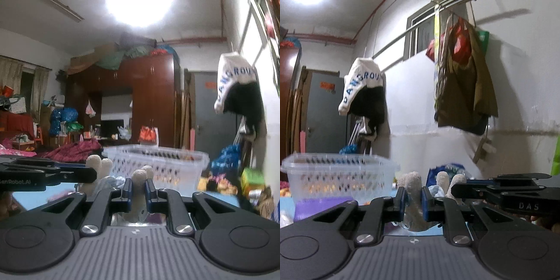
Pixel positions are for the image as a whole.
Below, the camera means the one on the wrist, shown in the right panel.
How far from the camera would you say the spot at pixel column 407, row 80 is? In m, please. 1.311 m.
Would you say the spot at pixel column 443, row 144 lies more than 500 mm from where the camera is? Yes.
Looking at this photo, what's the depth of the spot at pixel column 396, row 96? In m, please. 1.423 m.
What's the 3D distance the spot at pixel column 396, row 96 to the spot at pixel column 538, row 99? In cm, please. 114.7 cm.
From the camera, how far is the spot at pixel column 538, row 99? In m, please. 0.565 m.
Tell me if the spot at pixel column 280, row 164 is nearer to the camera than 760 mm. No.
